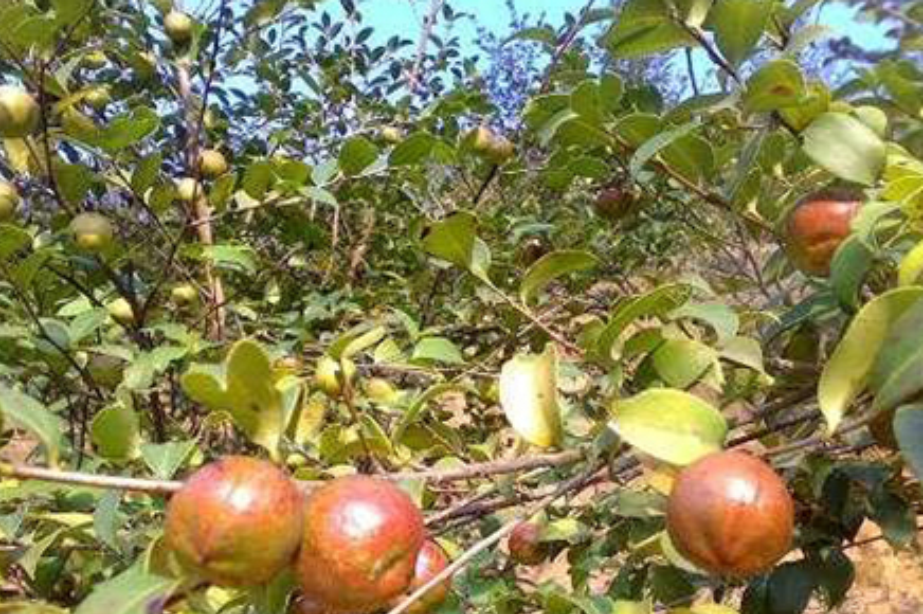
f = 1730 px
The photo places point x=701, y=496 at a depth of fifty centimetres.
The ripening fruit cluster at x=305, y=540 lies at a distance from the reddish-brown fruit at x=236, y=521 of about three centimetres.
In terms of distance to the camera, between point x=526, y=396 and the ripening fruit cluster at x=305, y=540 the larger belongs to point x=526, y=396.
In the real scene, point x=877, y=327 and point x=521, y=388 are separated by thirteen centimetres, point to point.
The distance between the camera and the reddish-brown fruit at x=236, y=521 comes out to forty-seven centimetres.
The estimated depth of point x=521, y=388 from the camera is sixty centimetres.
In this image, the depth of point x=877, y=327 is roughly fifty-four centimetres.
